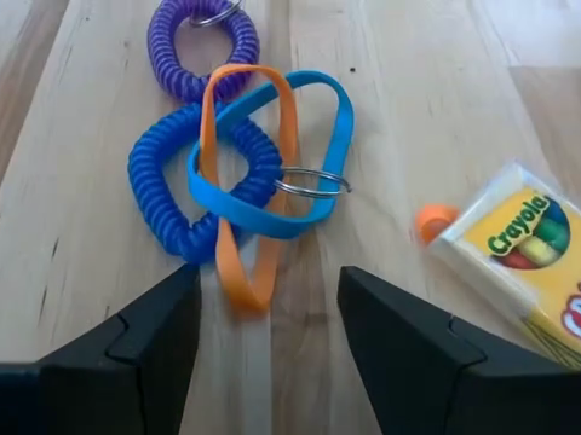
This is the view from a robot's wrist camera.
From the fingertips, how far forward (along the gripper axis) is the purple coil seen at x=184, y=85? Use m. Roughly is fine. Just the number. 0.05
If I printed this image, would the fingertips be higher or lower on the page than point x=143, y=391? higher
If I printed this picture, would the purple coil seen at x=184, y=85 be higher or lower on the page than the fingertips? higher
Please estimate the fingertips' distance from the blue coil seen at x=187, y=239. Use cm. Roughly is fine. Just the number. 3
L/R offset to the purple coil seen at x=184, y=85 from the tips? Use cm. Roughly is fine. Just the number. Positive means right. -3
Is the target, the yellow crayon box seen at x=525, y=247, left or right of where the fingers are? right
